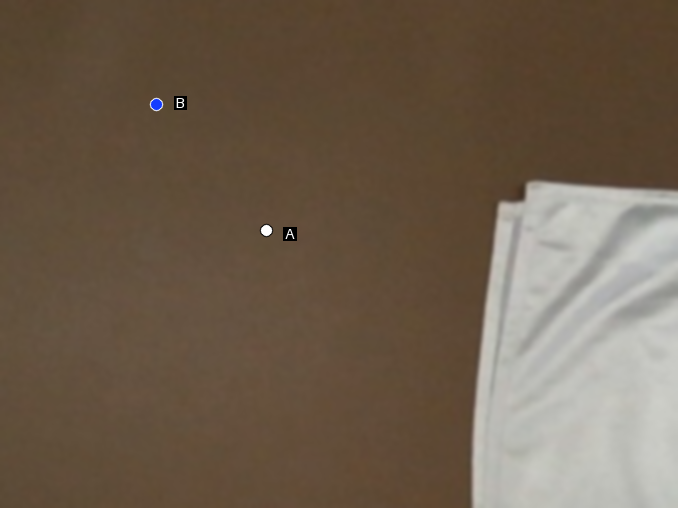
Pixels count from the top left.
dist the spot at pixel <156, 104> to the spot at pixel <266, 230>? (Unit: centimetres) 11.9
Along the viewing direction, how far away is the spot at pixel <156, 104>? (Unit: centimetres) 64.5
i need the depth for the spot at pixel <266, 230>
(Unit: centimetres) 61.9
